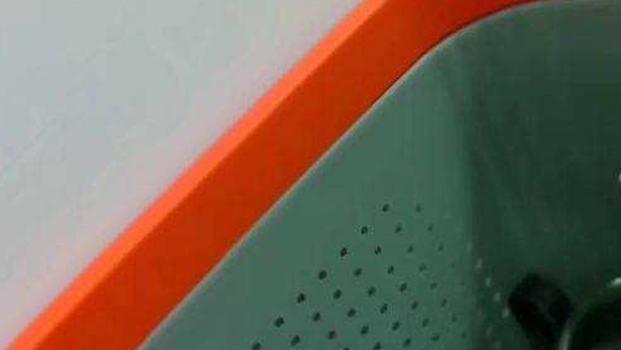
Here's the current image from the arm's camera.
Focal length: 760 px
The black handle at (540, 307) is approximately 22 millimetres in width.
